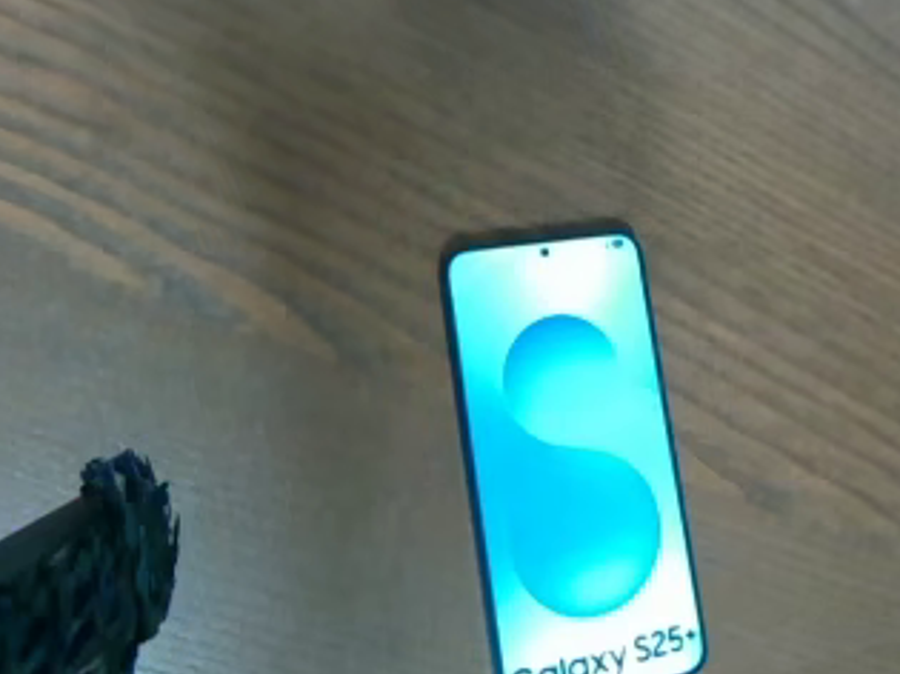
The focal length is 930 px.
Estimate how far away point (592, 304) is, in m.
0.333
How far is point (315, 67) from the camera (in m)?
0.324
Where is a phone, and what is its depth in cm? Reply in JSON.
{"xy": [595, 621], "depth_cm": 31.0}
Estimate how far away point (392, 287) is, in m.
0.318
